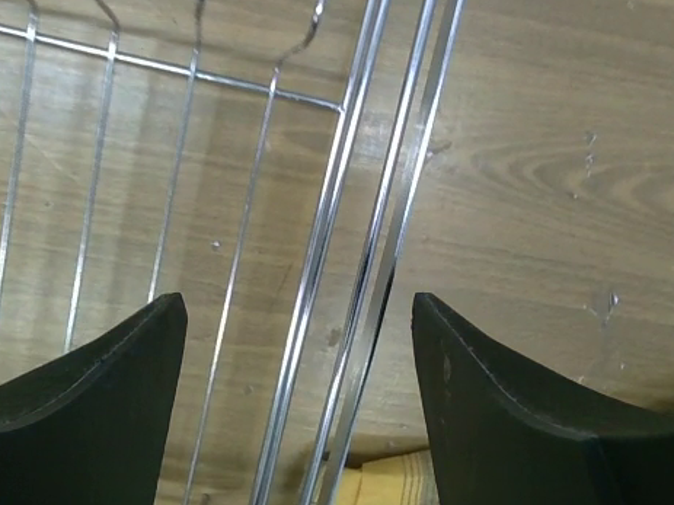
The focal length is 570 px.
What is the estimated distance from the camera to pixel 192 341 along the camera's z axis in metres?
0.257

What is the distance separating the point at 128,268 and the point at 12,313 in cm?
5.7

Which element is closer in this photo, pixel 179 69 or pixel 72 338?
pixel 179 69

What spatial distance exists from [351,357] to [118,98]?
0.152 metres

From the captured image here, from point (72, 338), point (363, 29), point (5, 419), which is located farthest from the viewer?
point (72, 338)

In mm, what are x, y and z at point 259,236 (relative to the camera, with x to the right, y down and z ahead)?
(-34, -7, 249)

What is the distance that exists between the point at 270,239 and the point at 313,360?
5.9 cm

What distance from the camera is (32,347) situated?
25.4cm

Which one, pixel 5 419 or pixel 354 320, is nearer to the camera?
pixel 5 419

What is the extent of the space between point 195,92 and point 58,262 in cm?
9.6

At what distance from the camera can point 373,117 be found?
241 millimetres

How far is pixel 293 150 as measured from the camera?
242 millimetres

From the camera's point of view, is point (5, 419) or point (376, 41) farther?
point (376, 41)

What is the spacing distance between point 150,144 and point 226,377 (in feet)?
0.358

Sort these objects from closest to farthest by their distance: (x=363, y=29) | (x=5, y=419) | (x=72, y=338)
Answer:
(x=5, y=419), (x=363, y=29), (x=72, y=338)

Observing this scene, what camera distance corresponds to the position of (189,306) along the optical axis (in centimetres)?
25.4

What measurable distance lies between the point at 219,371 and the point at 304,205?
86mm

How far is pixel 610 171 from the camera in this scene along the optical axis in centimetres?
25.2

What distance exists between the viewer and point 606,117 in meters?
0.247

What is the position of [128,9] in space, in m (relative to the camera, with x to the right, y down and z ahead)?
(-0.085, -0.099, 0.226)

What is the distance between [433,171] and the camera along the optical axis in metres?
0.247

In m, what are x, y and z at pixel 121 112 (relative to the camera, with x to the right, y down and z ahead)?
(-0.090, -0.059, 0.234)

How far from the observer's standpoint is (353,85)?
23.7 centimetres
